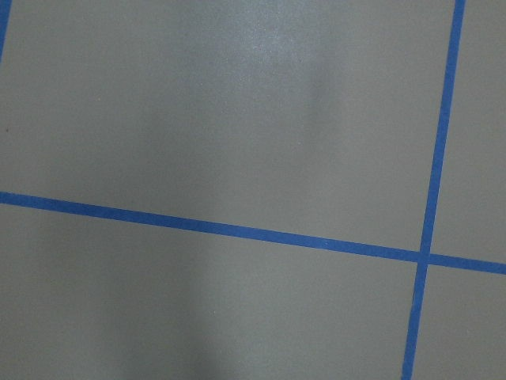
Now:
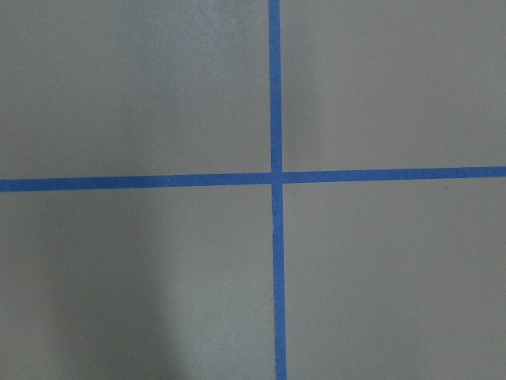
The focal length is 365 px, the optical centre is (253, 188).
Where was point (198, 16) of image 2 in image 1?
[379, 97]
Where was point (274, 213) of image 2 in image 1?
[415, 291]
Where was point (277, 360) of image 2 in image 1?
out of view
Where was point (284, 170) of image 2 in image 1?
[431, 252]
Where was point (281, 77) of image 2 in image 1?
[443, 165]
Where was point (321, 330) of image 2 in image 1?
out of view
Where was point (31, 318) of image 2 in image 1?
[178, 349]
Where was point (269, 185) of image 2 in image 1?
[416, 264]
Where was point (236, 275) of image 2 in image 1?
[369, 344]
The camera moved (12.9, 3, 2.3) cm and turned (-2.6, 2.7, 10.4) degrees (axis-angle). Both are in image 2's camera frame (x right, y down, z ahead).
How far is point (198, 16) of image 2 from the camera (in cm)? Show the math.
Match in image 1: (379, 97)
Lens distortion: small
Without the rotation = (379, 97) rotated by (2.6, -2.7, -10.4) degrees = (342, 61)
Parallax in x = 342 − 198 = 144 px
Pixels from centre = 342 − 253 = 89 px
Depth = (focal length × move right − pixels from centre × move ahead) / parallax = (365 × 12.9 − 89 × 2.3) / 144 = (4708.5 − 204.7) / 144 = 4503.8 / 144 = 31.3 cm
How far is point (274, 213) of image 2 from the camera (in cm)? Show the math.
Match in image 1: (415, 291)
Lens distortion: small
Without the rotation = (415, 291) rotated by (2.6, -2.7, -10.4) degrees = (407, 243)
Parallax in x = 407 − 274 = 133 px
Pixels from centre = 407 − 253 = 154 px
Depth = (focal length × move right − pixels from centre × move ahead) / parallax = (365 × 12.9 − 154 × 2.3) / 133 = (4708.5 − 354.2) / 133 = 4354.3 / 133 = 32.7 cm
